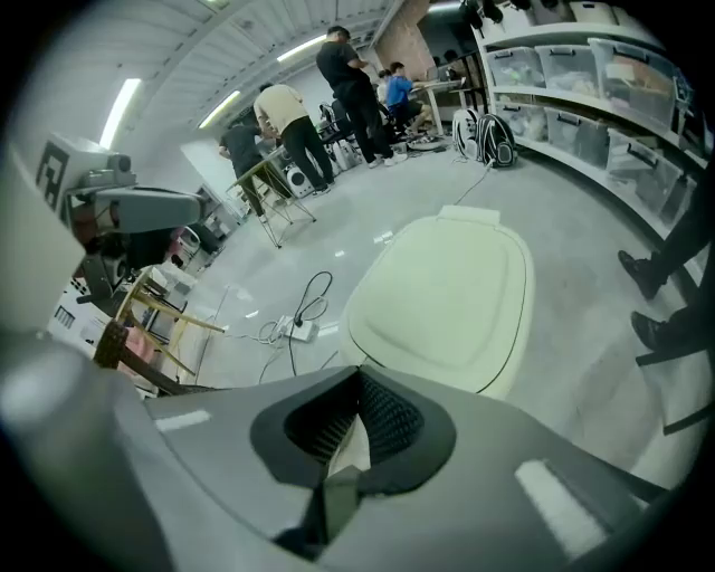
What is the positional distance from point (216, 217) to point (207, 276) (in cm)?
176.6

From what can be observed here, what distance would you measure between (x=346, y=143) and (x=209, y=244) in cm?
351.9

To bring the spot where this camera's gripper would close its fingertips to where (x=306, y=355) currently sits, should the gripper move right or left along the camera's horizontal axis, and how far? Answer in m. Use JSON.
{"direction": "left", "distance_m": 0.226}

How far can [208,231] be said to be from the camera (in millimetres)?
2920

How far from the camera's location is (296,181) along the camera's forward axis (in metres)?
2.071

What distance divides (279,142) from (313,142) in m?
1.153

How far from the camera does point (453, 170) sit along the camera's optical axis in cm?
114.2

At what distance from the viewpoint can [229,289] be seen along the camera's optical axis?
148.9cm

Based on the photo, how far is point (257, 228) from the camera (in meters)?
2.384

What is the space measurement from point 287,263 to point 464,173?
5.135 ft

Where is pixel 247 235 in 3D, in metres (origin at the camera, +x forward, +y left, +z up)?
(2.462, 1.869, 0.812)

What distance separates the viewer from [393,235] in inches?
37.23

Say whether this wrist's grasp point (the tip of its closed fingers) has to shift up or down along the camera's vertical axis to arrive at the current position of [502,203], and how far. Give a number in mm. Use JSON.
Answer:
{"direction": "up", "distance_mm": 515}

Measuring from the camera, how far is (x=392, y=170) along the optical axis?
1576 millimetres

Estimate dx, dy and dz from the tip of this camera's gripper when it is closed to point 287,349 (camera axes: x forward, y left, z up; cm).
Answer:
(64.4, 33.9, -26.5)

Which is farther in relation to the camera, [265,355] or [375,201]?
[375,201]

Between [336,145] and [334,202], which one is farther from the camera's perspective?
[336,145]

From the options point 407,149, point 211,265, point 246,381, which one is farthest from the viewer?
point 211,265

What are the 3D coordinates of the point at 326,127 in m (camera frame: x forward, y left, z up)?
(2.546, 0.627, 3.029)

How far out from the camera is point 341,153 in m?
2.051

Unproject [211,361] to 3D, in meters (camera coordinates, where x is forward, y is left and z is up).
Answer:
(0.958, 1.109, -0.587)

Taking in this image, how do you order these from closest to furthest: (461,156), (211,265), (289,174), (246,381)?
(246,381) → (461,156) → (289,174) → (211,265)

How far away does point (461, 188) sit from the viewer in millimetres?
962

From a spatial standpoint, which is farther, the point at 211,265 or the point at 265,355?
the point at 211,265

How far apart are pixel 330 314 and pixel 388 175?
1509 mm

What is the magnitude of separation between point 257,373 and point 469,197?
1600 millimetres

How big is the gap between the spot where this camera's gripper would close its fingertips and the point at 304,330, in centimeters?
69.0
